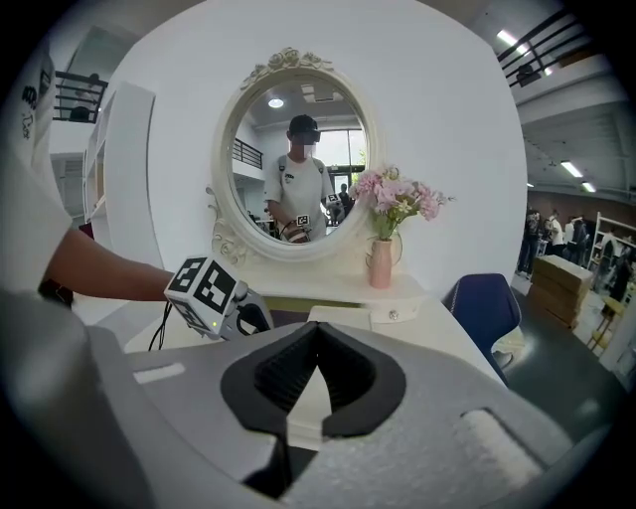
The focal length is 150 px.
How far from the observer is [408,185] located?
0.23 metres

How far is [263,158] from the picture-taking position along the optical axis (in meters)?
0.43

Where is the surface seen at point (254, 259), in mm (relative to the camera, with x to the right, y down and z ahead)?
(-220, 29, 499)

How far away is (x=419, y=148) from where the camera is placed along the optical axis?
1.062 ft

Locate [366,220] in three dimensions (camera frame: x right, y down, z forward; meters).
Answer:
(0.135, -0.089, 0.405)

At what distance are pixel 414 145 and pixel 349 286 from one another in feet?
1.45

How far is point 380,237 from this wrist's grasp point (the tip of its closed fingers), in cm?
30.5

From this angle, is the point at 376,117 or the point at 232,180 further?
the point at 232,180

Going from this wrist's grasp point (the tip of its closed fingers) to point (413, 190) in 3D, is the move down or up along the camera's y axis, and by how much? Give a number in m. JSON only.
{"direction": "up", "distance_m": 0.164}

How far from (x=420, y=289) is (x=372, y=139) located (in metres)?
0.42

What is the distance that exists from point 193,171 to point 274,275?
509mm

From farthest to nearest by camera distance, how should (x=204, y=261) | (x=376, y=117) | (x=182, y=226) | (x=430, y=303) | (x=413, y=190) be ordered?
(x=182, y=226), (x=430, y=303), (x=376, y=117), (x=413, y=190), (x=204, y=261)

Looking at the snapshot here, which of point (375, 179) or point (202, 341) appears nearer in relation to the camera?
point (375, 179)

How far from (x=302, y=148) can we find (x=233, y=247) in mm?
400

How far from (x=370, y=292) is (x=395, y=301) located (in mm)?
67

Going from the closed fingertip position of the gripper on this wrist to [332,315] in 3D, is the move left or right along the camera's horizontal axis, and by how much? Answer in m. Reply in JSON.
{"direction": "right", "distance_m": 0.039}

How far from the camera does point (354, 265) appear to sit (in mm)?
459

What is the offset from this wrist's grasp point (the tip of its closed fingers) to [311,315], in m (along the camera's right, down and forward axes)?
(-0.008, 0.093, 0.220)

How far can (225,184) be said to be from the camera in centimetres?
43.3

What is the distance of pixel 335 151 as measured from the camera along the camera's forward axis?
1.310ft

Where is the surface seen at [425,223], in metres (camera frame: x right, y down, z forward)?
(0.328, -0.087, 0.396)

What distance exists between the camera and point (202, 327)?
0.15 meters

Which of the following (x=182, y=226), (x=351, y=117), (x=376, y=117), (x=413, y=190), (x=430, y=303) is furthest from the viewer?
(x=182, y=226)

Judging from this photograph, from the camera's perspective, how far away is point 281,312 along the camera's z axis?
37.5 cm

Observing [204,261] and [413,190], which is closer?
[204,261]

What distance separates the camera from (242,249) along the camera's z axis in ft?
1.61

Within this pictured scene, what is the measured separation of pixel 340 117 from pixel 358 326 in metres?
0.56
